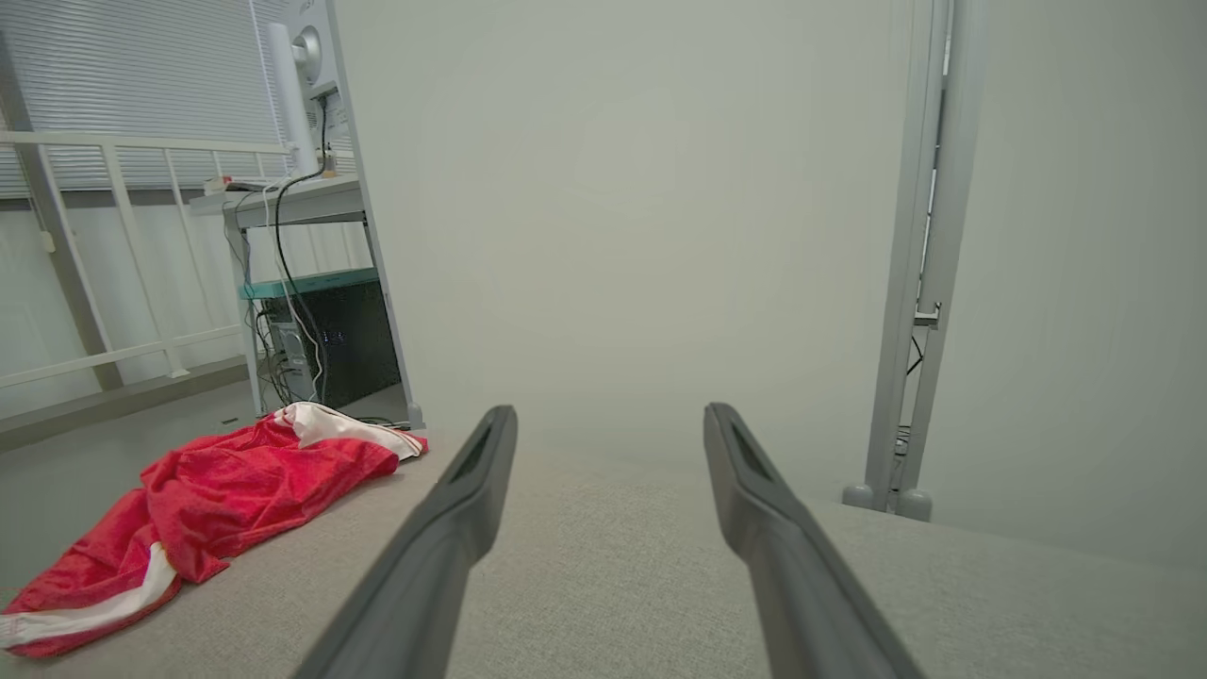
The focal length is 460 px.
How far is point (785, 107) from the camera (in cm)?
56.2
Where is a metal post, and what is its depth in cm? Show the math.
Pixel: (153, 290)
Opposite edges: (104, 143), (179, 376)
Size in pixels = √((179 − 104)² + (376 − 143)²) = 245 px
True size ≈ 90.6 cm
Distance from the camera = focal length × true size ÷ size in pixels = 460 × 90.6 ÷ 245 = 170.1 cm
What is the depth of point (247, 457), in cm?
42.5
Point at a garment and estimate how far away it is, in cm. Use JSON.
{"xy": [249, 482], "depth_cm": 41.3}
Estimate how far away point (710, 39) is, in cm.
57.8
